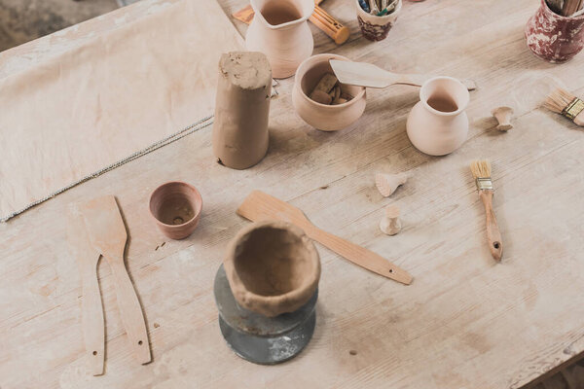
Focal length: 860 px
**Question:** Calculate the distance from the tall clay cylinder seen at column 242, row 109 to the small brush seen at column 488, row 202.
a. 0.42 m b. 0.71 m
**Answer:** a. 0.42 m

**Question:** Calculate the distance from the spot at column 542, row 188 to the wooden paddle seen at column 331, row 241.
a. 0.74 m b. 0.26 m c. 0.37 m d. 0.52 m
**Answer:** c. 0.37 m

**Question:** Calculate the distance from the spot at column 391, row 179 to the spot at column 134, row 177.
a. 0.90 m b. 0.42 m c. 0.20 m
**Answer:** b. 0.42 m

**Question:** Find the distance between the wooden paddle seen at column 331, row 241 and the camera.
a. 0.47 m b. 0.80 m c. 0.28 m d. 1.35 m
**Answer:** d. 1.35 m

